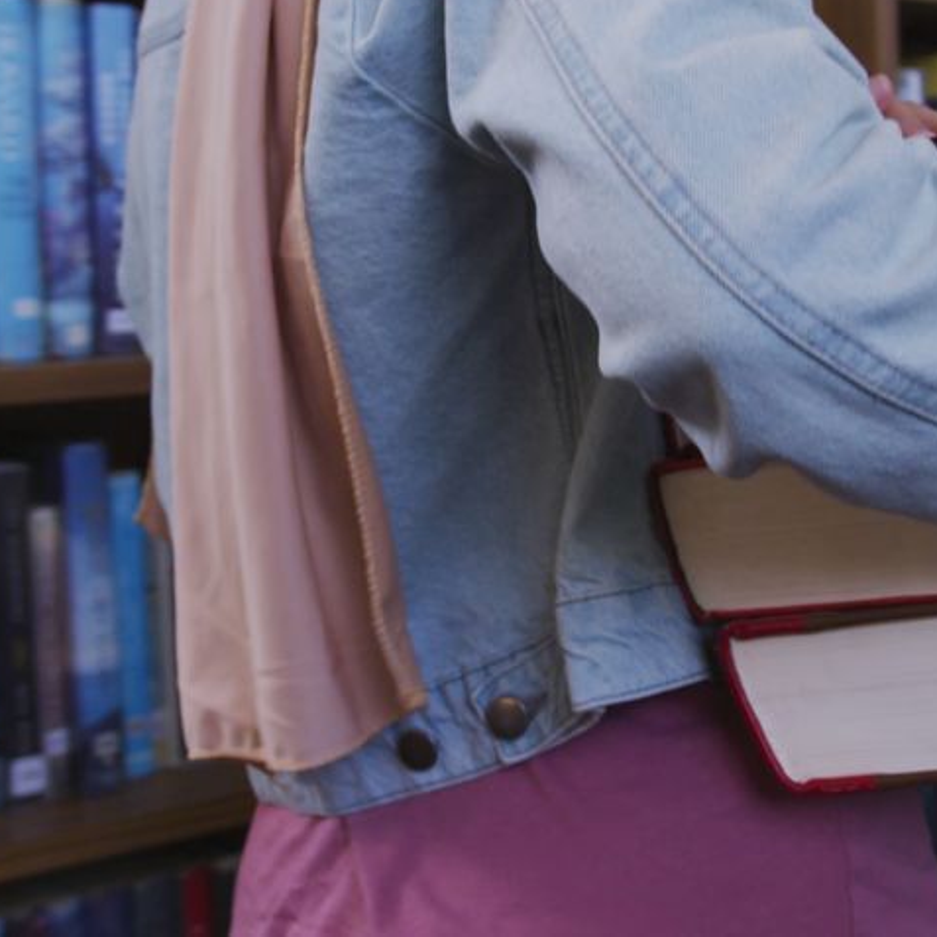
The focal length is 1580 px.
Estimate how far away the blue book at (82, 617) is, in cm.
108.4
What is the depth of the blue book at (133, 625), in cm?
110.4
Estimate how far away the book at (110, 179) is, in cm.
107.3
